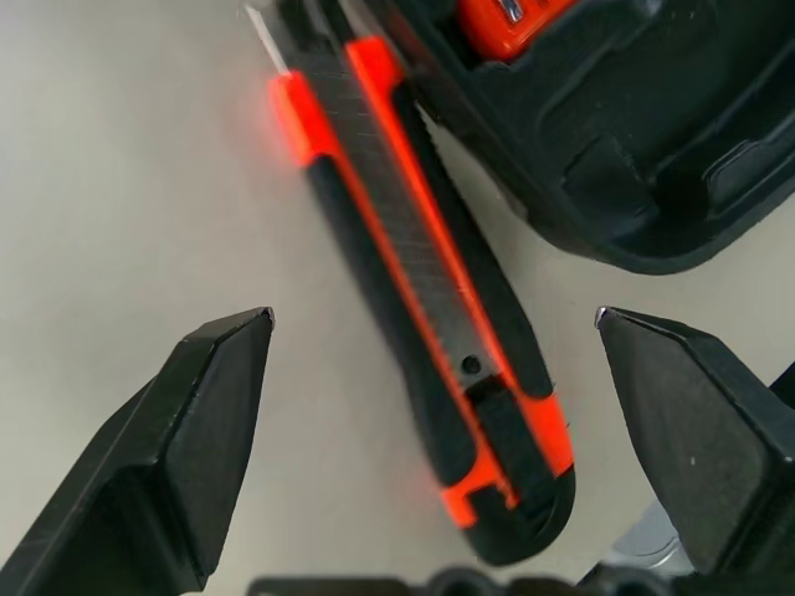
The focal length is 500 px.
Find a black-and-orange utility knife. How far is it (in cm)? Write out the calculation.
Position in the image: (445, 307)
Edge pixels: (364, 293), (484, 242)
Apparent span = sqrt((484 - 364)**2 + (293 - 242)**2) = 130 px
Actual span ~ 3.1 cm
Distance from the camera = focal length * actual span / apparent span = 500 * 3.1 / 130 = 11.9 cm
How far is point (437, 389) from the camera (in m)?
0.117
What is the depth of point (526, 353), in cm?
12.1
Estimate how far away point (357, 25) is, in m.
0.112
